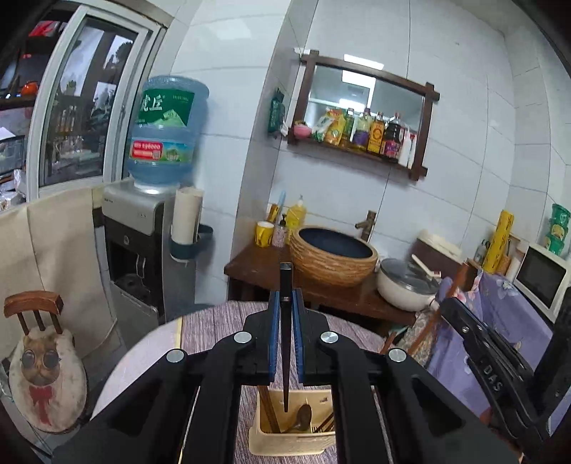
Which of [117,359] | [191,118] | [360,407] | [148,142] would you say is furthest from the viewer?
[117,359]

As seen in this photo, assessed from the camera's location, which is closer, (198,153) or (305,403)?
(305,403)

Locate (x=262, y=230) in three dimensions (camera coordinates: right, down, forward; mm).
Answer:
(-114, -42, 1054)

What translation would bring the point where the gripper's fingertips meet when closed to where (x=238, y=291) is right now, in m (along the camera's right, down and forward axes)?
(-0.215, 0.196, 0.816)

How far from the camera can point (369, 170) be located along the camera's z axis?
3.397ft

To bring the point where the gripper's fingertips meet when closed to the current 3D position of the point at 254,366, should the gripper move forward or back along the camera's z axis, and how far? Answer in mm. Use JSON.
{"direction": "back", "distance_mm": 66}

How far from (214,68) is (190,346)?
3.201 ft

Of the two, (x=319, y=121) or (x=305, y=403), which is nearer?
(x=305, y=403)

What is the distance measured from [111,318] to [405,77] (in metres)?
1.978

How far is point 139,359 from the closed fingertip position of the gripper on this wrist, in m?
0.433

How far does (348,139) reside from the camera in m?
0.947

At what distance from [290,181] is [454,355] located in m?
1.156

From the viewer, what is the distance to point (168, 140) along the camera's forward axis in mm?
574

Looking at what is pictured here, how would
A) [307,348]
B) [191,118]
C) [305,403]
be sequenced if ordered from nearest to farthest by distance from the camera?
[307,348]
[305,403]
[191,118]

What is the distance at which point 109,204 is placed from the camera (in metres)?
0.591

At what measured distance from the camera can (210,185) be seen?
80.9cm

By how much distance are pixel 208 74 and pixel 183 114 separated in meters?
0.298

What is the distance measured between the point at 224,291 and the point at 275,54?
3.391 feet

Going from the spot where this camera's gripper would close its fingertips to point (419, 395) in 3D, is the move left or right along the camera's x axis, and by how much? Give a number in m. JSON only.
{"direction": "right", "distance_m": 0.043}

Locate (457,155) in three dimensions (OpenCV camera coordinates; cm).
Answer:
(96.4, -47.5, 87.8)

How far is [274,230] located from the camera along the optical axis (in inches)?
42.81

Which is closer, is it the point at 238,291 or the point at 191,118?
the point at 191,118

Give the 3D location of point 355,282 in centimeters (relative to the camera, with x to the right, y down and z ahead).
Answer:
(27.1, 16.7, 81.5)

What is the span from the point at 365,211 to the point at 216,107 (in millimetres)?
877

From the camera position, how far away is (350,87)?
0.917 m

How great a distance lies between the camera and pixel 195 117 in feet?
2.033

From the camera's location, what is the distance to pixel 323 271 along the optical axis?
30.88 inches
